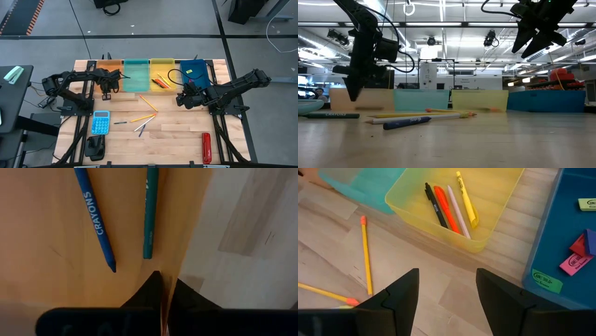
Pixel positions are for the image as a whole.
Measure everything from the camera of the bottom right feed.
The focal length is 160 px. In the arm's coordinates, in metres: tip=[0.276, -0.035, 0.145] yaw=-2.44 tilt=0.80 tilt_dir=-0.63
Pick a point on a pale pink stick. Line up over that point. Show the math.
Pale pink stick: at (459, 217)
Going straight down, the gripper lands at: (467, 298)
Gap right in the image: about -0.004 m
Gap up in the image: about 0.143 m
Image right, in the arm's axes = (cos(yaw), sin(yaw)) = (cos(-2.44), sin(-2.44)) = (-0.764, -0.645)
Image up, in the arm's axes = (-sin(yaw), cos(yaw)) = (0.645, -0.764)
Move = gap right * image right + gap up * image up = -0.004 * (-0.764, -0.645) + 0.143 * (0.645, -0.764) = (0.095, -0.107) m
Goal = tip + move = (0.276, -0.035) + (0.095, -0.107) = (0.371, -0.142) m
Length of the move = sqrt(0.095^2 + (-0.107)^2) = 0.143 m
Lined up already (within 0.02 m)? 0.143 >= 0.02, so no
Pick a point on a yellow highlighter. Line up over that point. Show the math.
Yellow highlighter: at (467, 202)
Going straight down, the gripper lands at: (467, 298)
Gap right in the image: about 0.012 m
Gap up in the image: about 0.173 m
Image right, in the arm's axes = (cos(yaw), sin(yaw)) = (cos(-2.44), sin(-2.44)) = (-0.764, -0.645)
Image up, in the arm's axes = (-sin(yaw), cos(yaw)) = (0.645, -0.764)
Move = gap right * image right + gap up * image up = 0.012 * (-0.764, -0.645) + 0.173 * (0.645, -0.764) = (0.102, -0.140) m
Goal = tip + move = (0.276, -0.035) + (0.102, -0.140) = (0.378, -0.175) m
Length of the move = sqrt(0.102^2 + (-0.140)^2) = 0.173 m
Lined up already (within 0.02 m)? 0.173 >= 0.02, so no
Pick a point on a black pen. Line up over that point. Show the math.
Black pen: at (434, 204)
Going straight down, the gripper lands at: (467, 298)
Gap right in the image: about -0.050 m
Gap up in the image: about 0.178 m
Image right, in the arm's axes = (cos(yaw), sin(yaw)) = (cos(-2.44), sin(-2.44)) = (-0.764, -0.645)
Image up, in the arm's axes = (-sin(yaw), cos(yaw)) = (0.645, -0.764)
Move = gap right * image right + gap up * image up = -0.050 * (-0.764, -0.645) + 0.178 * (0.645, -0.764) = (0.153, -0.104) m
Goal = tip + move = (0.276, -0.035) + (0.153, -0.104) = (0.429, -0.139) m
Length of the move = sqrt(0.153^2 + (-0.104)^2) = 0.185 m
Lined up already (within 0.02 m)? 0.185 >= 0.02, so no
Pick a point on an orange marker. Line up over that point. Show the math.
Orange marker: at (445, 205)
Going straight down, the gripper lands at: (467, 298)
Gap right in the image: about -0.029 m
Gap up in the image: about 0.171 m
Image right, in the arm's axes = (cos(yaw), sin(yaw)) = (cos(-2.44), sin(-2.44)) = (-0.764, -0.645)
Image up, in the arm's axes = (-sin(yaw), cos(yaw)) = (0.645, -0.764)
Move = gap right * image right + gap up * image up = -0.029 * (-0.764, -0.645) + 0.171 * (0.645, -0.764) = (0.132, -0.112) m
Goal = tip + move = (0.276, -0.035) + (0.132, -0.112) = (0.408, -0.147) m
Length of the move = sqrt(0.132^2 + (-0.112)^2) = 0.173 m
Lined up already (within 0.02 m)? 0.173 >= 0.02, so no
